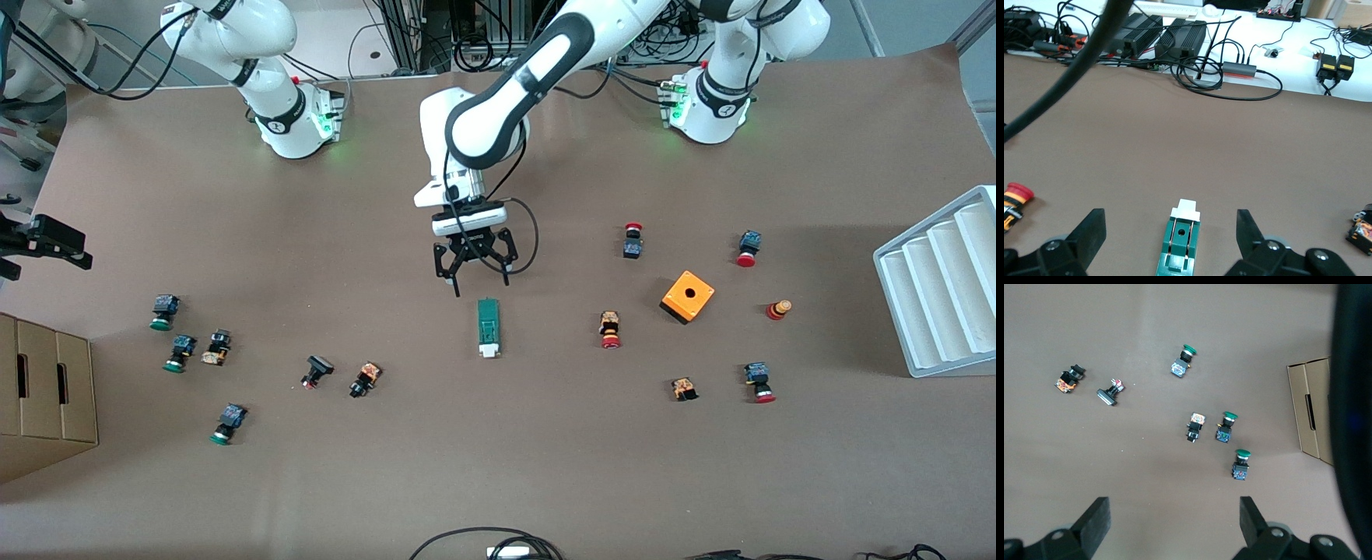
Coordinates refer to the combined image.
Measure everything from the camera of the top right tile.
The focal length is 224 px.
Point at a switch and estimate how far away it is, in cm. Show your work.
Position in the image: (1180, 239)
Opposite edges: (1164, 236), (1196, 241)
Span in the image = √((1196 - 1164)² + (241 - 236)²) = 32 px
Actual span ≈ 4.1 cm
Depth = focal length × actual span / span in the image = 224 × 4.1 / 32 = 28.7 cm
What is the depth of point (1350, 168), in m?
0.41
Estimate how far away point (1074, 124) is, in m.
0.47
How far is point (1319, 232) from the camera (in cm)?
32.8
